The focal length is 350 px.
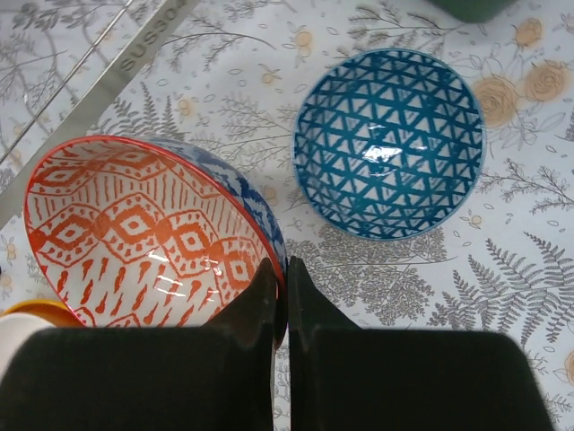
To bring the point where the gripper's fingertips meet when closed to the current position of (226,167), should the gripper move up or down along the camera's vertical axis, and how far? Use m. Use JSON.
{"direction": "up", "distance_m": 0.038}

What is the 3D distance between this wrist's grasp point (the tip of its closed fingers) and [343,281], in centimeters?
17.7

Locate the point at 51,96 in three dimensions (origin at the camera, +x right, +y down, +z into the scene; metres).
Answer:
(-0.221, -0.115, 0.326)

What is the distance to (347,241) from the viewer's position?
1.013ft

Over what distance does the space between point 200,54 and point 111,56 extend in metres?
0.08

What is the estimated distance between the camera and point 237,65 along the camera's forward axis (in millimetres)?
298

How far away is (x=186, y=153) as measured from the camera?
0.395 ft

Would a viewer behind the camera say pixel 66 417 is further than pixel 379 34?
No

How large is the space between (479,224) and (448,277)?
0.05 metres

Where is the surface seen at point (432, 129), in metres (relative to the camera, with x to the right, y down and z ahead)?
(0.102, -0.063, 0.246)

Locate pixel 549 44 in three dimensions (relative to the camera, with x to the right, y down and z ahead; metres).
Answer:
(0.197, -0.132, 0.263)

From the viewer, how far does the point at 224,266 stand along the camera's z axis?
0.18 m

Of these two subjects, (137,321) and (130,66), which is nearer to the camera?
(137,321)

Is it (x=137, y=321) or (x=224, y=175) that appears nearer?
(x=224, y=175)

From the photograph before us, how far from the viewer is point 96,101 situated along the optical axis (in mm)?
252

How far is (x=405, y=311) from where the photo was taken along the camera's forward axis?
0.31 meters

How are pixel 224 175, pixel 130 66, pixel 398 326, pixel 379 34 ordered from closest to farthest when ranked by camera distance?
pixel 224 175 < pixel 130 66 < pixel 379 34 < pixel 398 326

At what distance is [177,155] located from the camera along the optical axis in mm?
116

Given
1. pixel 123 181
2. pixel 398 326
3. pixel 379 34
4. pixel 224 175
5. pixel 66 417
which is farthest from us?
pixel 398 326

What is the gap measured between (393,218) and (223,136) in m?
0.16

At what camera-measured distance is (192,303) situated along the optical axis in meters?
0.18

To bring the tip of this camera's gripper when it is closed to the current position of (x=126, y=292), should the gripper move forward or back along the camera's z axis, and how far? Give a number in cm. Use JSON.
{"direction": "forward", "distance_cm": 2.1}

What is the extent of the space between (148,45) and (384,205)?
0.20 m

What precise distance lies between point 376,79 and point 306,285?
0.591ft

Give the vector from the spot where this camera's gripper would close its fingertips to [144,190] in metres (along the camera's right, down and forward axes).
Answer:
(-0.065, -0.033, 0.015)

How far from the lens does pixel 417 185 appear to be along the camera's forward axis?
0.25 m

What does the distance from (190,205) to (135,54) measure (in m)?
0.14
